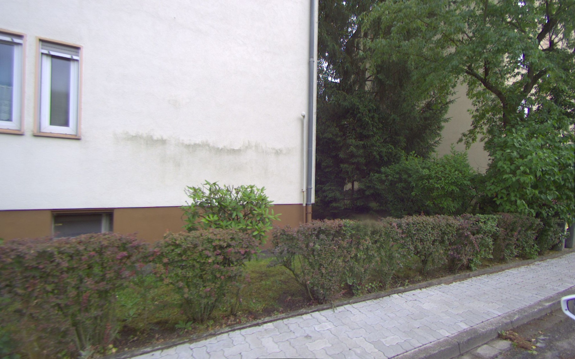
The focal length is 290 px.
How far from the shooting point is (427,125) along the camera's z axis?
1296 cm

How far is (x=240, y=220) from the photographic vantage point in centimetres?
365

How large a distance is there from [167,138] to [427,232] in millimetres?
4446

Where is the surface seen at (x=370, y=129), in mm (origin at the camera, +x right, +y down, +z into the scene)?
(2771, -1702, 10069)

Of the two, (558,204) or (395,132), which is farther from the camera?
(395,132)

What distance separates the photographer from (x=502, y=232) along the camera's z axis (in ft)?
17.9

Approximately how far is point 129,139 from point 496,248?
6.80 meters

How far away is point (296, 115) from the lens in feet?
21.4

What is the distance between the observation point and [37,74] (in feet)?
14.3

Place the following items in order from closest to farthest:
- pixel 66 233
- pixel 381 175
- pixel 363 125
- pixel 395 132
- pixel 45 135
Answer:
pixel 45 135 → pixel 66 233 → pixel 381 175 → pixel 363 125 → pixel 395 132

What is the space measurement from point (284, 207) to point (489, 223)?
3.76 m

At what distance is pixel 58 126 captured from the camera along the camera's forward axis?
14.8 feet

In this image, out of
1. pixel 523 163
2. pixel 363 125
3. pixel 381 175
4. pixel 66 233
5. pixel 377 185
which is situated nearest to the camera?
pixel 523 163

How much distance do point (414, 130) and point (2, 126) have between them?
36.7 ft

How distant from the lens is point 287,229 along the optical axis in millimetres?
6402

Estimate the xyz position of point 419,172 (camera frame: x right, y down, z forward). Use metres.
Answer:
(2.70, -0.19, 6.17)

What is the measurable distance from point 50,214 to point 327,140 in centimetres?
789

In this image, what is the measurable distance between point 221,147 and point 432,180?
14.0ft

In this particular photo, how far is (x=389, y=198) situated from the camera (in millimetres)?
8236

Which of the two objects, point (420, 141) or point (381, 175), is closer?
point (381, 175)

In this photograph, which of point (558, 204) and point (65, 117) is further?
point (558, 204)

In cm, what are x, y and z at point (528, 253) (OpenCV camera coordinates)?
(475, 138, 587)

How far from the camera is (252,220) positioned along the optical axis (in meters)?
3.69
